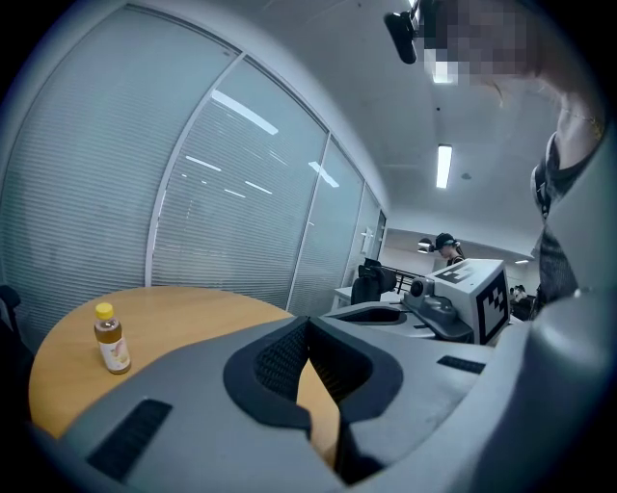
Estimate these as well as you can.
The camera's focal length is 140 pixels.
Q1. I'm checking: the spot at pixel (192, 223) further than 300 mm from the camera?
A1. Yes

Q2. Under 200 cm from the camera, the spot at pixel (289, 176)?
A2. Yes

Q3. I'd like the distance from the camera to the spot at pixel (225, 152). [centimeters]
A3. 71.7 cm

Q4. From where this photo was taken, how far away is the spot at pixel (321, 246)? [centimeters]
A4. 162.1 cm

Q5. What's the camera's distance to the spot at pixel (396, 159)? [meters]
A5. 2.600 m

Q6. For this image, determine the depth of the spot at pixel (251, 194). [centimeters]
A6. 91.4 cm

